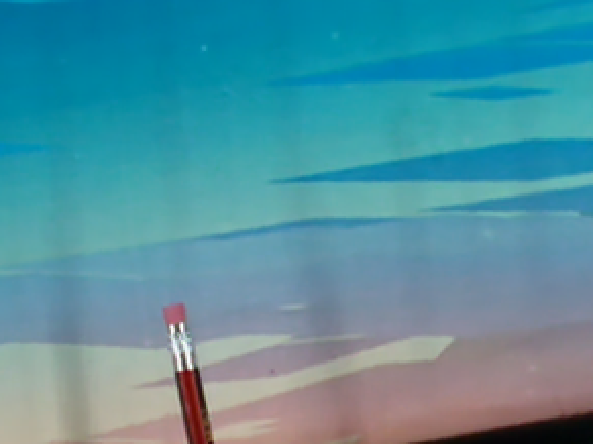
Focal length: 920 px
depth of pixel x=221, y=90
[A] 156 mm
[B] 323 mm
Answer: [B] 323 mm
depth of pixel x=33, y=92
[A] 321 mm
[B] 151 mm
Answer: [A] 321 mm
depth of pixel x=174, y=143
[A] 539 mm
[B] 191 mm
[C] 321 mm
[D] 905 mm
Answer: [C] 321 mm
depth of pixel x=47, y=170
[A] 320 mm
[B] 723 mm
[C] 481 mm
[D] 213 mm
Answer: [A] 320 mm
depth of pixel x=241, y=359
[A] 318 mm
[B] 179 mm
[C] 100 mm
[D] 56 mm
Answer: [A] 318 mm
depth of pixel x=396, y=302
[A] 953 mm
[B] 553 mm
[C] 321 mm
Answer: [C] 321 mm
